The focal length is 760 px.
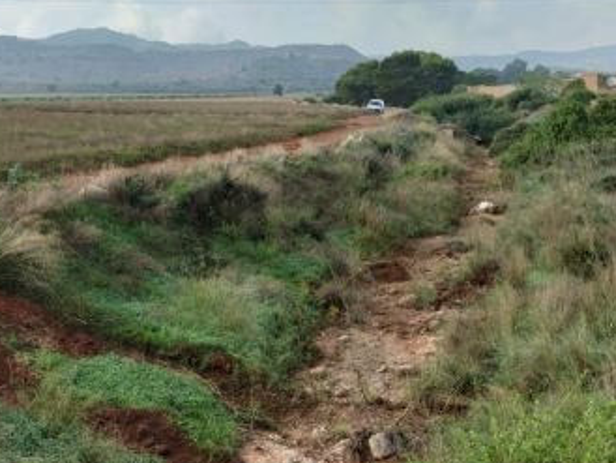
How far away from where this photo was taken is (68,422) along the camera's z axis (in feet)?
21.1

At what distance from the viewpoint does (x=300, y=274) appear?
12.9 metres

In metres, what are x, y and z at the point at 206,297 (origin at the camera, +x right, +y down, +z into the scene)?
(-1.38, 0.89, 10.44)

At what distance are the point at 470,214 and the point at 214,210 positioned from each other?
22.5 feet

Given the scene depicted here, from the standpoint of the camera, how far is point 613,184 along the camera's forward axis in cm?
1619

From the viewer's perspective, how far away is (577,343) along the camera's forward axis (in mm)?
7325

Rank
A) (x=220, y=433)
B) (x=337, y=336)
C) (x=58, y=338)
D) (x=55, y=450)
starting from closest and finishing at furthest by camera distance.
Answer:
(x=55, y=450)
(x=220, y=433)
(x=58, y=338)
(x=337, y=336)

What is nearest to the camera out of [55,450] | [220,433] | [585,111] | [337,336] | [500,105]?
[55,450]

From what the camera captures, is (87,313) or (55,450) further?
(87,313)

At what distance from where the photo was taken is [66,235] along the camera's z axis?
37.1 ft

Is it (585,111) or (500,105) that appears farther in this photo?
(500,105)

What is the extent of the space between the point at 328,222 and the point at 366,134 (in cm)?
1481

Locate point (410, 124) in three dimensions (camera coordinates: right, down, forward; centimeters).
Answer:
(512, -534, 3799)

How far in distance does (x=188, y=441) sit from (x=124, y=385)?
3.33ft

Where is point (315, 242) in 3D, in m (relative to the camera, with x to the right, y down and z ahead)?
(0.14, 0.21, 14.73)

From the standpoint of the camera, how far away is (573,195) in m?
15.0

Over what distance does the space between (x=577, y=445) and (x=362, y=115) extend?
194 ft

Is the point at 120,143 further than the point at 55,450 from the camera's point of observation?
Yes

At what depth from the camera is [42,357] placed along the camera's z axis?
7.66 meters

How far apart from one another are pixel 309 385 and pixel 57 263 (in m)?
3.84

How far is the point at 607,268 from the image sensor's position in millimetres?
9735

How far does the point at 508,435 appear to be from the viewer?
4.35 metres

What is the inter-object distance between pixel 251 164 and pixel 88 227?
687cm
